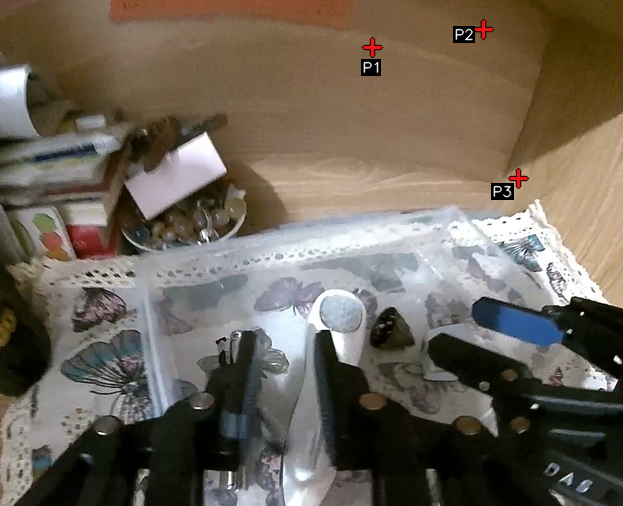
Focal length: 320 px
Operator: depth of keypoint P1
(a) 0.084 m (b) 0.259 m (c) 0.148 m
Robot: b
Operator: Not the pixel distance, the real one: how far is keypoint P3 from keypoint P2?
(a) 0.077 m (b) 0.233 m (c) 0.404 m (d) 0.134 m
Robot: b
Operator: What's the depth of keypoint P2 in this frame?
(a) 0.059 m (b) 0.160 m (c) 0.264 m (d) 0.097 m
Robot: c
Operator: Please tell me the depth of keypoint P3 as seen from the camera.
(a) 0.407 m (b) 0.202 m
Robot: a
